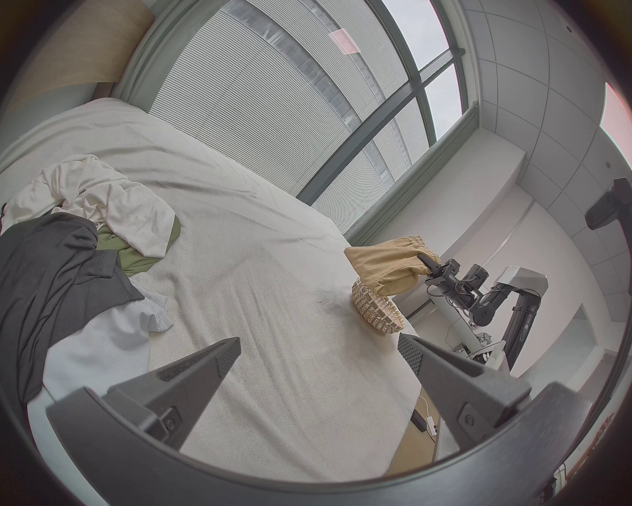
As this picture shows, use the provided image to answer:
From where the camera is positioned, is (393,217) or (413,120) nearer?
(413,120)

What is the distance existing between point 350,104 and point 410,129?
78.0 centimetres

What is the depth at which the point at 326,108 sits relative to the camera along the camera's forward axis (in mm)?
1056

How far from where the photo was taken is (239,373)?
8.08 inches

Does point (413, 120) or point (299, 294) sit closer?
point (299, 294)

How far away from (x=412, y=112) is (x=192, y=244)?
2.108 metres

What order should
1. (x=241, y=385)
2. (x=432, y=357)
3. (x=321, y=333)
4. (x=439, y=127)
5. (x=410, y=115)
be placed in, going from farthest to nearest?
(x=439, y=127)
(x=410, y=115)
(x=321, y=333)
(x=241, y=385)
(x=432, y=357)

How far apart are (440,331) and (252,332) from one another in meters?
2.749

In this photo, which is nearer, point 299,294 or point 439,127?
point 299,294

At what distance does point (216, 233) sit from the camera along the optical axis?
0.378 m

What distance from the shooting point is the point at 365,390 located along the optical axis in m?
0.333

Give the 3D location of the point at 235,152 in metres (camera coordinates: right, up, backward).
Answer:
(-0.554, 0.698, -1.006)

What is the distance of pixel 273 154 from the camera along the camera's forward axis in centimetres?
115.2

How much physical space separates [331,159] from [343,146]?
0.160 m

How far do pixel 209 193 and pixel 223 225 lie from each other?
153 millimetres

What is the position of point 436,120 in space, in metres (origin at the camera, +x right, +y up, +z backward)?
(1.403, 1.537, -1.393)

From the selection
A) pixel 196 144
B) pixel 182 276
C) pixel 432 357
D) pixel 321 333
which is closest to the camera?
pixel 432 357

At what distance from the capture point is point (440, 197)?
175.3cm

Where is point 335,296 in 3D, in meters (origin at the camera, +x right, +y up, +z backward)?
(0.068, -0.151, -0.578)

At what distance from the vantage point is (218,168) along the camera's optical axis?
25.76 inches

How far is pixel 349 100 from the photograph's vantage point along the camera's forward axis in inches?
41.65

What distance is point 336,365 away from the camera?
347 mm

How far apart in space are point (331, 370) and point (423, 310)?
242.2cm
